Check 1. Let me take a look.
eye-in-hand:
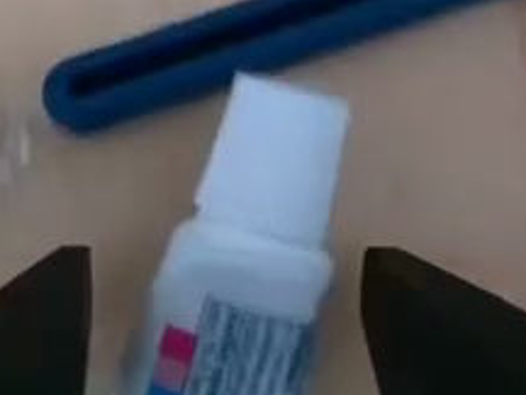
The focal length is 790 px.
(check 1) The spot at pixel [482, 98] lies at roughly 11.9 cm from the camera.
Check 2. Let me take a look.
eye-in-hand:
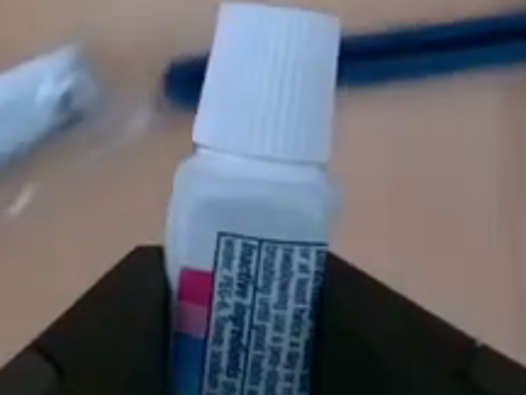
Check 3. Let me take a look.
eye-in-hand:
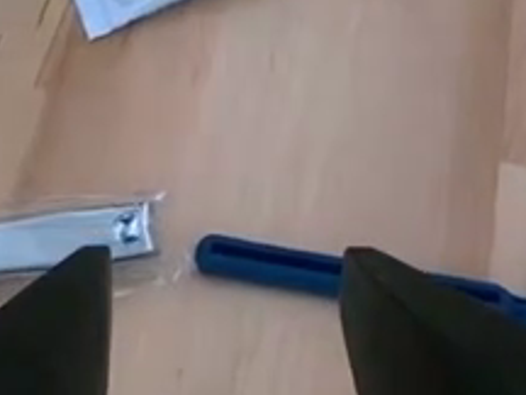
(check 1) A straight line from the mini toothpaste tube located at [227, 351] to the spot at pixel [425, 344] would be 2.4 cm long.
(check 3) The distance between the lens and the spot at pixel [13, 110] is 23.0 cm.
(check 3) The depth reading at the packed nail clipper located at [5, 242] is 20.6 cm.
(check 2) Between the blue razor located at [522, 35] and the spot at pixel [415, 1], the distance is 2.2 cm.
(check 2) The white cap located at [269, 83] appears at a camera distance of 9.2 cm.
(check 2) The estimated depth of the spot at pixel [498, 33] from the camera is 16.0 cm.
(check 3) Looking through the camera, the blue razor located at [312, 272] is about 22.2 cm away.
